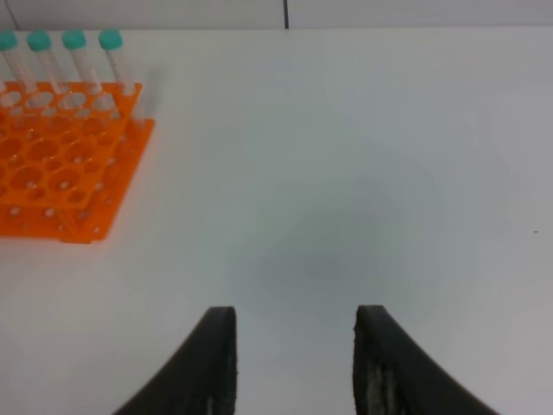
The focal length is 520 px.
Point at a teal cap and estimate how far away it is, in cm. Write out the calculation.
Pixel: (110, 38)
Opposite edges: (100, 41), (121, 37)
Apparent span = √((121 − 100)² + (41 − 37)²) = 21 px
True span ≈ 1.9 cm
Depth = focal length × true span / apparent span = 520 × 1.9 / 21 = 47.0 cm
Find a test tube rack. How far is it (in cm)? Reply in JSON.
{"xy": [70, 155], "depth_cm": 46.7}
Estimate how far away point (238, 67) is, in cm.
61.8
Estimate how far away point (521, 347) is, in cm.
10.5
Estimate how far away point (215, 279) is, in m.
0.42
